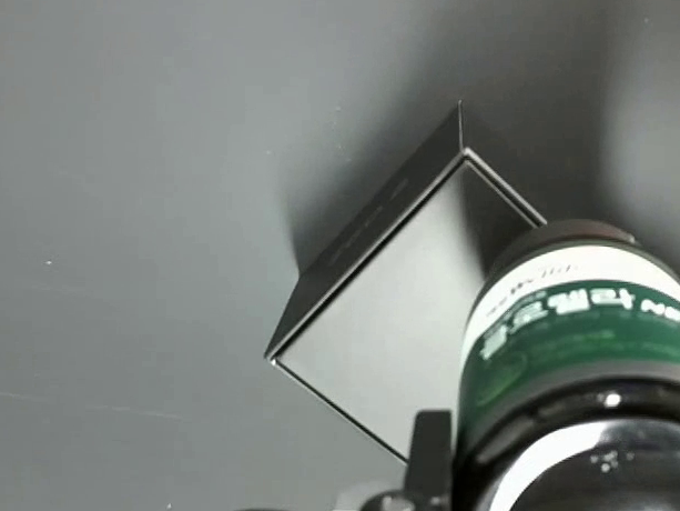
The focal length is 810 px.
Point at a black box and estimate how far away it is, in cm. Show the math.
Location: (366, 337)
Edges: (323, 399), (515, 189)
Apparent size = sqrt((515 - 323)^2 + (399 - 189)^2) = 285 px
Real size ≈ 10.3 cm
Distance = focal length * real size / apparent size = 810 * 10.3 / 285 = 29.3 cm
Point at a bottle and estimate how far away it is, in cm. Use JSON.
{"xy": [618, 448], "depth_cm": 13.6}
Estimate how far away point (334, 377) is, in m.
0.294
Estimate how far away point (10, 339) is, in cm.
36.6
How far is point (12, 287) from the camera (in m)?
0.354
